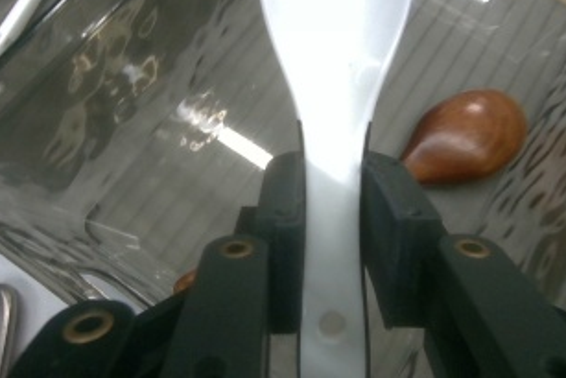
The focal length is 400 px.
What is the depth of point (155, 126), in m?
0.193
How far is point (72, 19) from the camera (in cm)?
12.7
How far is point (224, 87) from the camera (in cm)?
20.1
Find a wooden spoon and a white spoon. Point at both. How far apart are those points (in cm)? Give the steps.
Wooden spoon: at (463, 135), depth ≈ 17.9 cm
White spoon: at (334, 19), depth ≈ 8.2 cm
Difference across the image ≈ 7.0 cm
Depth difference = 17.9 - 8.2 = 9.7 cm
Straight-line distance = √(difference across the image² + depth difference²) = √(7.0² + 9.7²) = 12.0 cm
